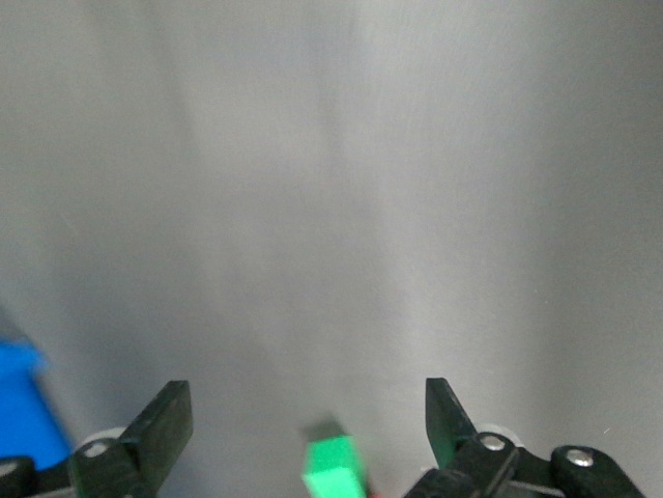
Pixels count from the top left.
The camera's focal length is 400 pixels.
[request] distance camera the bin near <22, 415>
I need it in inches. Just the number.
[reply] 12.7
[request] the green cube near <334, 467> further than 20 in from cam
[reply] No
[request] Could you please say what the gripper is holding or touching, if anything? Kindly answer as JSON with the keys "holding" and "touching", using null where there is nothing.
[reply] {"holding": null, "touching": null}
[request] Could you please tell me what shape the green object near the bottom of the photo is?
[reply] The green object looks like a block with flat sides and straight edges.
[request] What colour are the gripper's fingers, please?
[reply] The gripper's fingers are black.
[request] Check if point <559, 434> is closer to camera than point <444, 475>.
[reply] No
